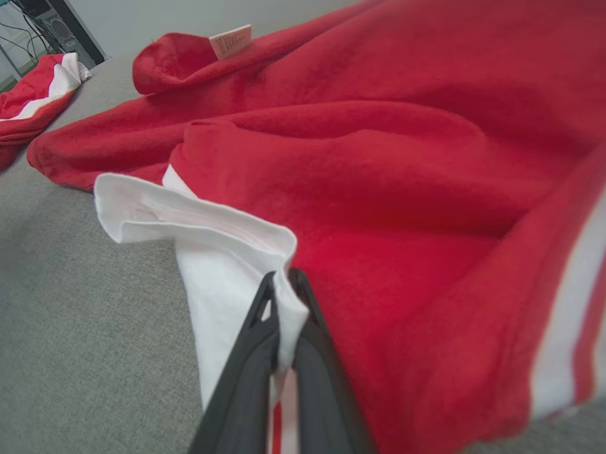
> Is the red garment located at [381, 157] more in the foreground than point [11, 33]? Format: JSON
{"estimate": true}
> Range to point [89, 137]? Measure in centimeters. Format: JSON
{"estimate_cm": 21.4}
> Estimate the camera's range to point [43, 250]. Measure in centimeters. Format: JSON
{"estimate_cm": 20.4}
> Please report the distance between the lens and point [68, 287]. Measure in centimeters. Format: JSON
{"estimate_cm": 17.6}
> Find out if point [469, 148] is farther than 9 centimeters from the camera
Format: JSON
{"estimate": true}
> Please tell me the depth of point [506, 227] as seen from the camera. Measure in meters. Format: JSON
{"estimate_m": 0.113}
